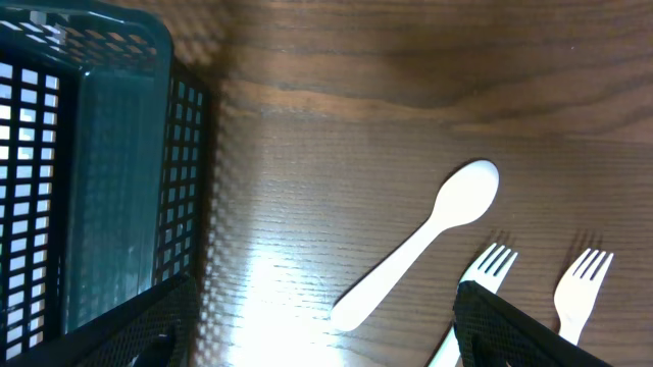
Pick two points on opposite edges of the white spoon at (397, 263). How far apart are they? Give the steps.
Real size ≈ 16.4 cm
Opposite edges: (334, 327), (495, 166)
Apparent size = sqrt((495 - 334)^2 + (327 - 166)^2) = 228 px
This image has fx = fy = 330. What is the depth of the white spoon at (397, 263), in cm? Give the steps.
Distance = focal length * real size / apparent size = 330 * 16.4 / 228 = 23.7 cm
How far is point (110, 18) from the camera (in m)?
0.155
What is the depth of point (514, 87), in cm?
22.7
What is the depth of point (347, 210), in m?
0.240
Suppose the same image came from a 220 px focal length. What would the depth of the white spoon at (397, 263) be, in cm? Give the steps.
Distance = focal length * real size / apparent size = 220 * 16.4 / 228 = 15.8 cm
